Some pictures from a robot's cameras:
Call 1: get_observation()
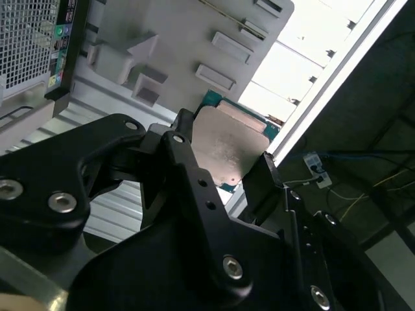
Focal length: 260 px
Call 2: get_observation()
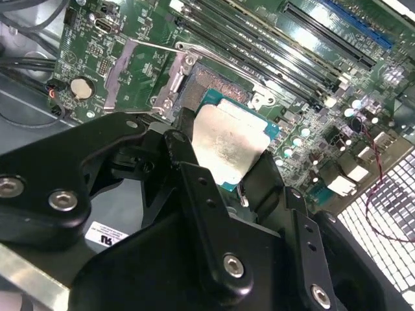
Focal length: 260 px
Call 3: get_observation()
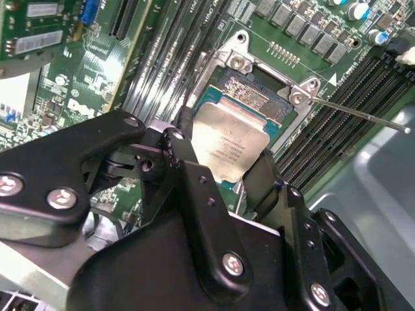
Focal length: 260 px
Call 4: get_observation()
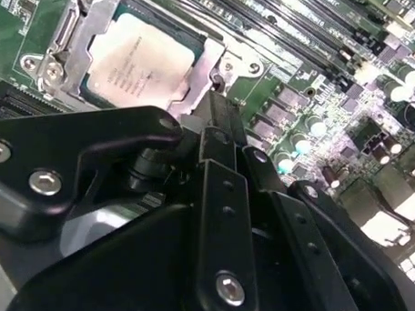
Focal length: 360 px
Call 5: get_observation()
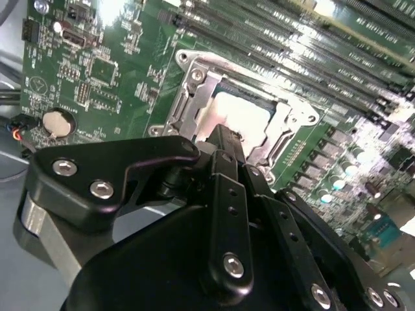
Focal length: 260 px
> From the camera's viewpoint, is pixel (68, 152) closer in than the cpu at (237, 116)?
Yep.
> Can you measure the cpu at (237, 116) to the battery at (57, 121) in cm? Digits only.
12.7
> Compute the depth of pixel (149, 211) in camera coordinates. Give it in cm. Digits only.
20.9
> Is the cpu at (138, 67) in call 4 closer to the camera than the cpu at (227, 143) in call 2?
Nope.
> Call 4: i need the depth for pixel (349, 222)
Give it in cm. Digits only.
11.3
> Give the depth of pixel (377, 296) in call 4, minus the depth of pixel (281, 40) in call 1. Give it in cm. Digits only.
-25.3
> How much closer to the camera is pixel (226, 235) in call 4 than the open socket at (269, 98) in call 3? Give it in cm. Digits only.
9.6
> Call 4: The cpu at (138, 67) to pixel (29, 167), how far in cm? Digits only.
10.6
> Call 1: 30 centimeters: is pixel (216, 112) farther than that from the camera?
Nope.
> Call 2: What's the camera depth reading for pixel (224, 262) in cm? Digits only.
6.1
